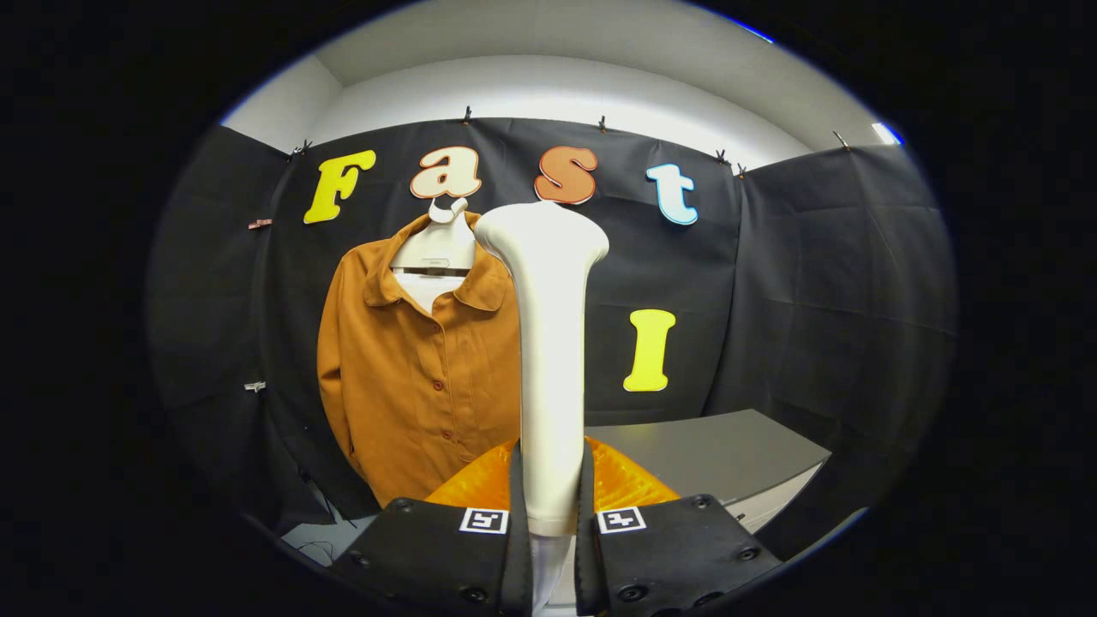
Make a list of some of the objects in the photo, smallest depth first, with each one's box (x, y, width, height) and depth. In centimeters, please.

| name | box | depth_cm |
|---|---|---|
| brown button-up shirt | [317, 215, 203, 292] | 38.1 |
| white clothes hanger | [390, 197, 87, 117] | 38.8 |
| yellow letter | [411, 147, 71, 52] | 72.6 |
| black curtain | [257, 118, 482, 400] | 84.3 |
| yellow letter | [623, 309, 53, 83] | 86.3 |

